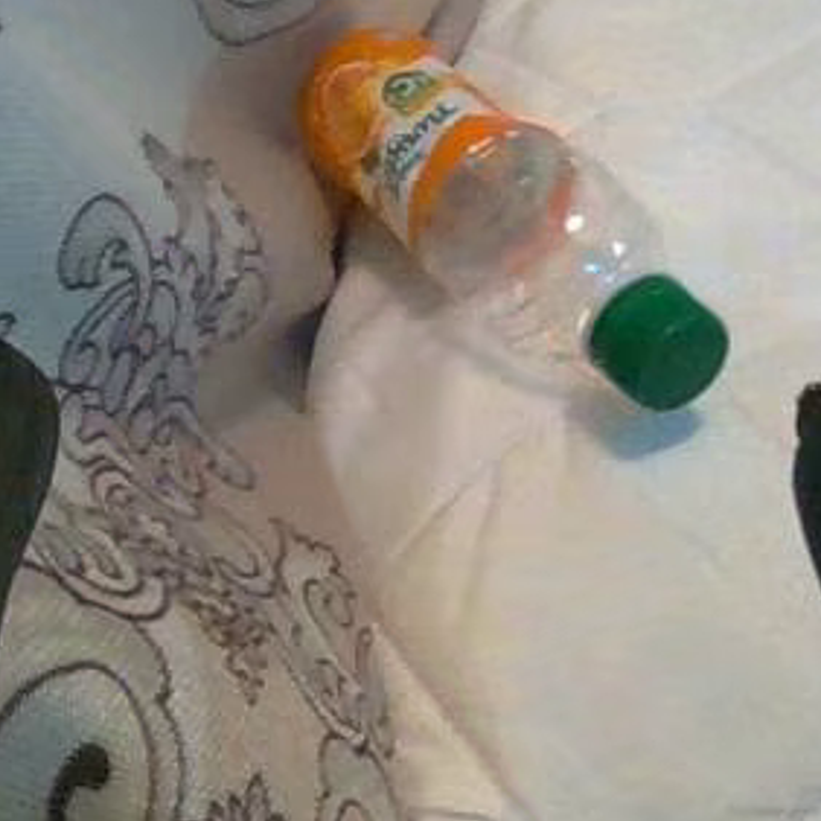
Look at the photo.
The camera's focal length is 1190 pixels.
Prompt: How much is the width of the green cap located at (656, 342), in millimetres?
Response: 32 mm

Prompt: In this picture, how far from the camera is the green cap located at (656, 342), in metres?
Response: 0.286 m

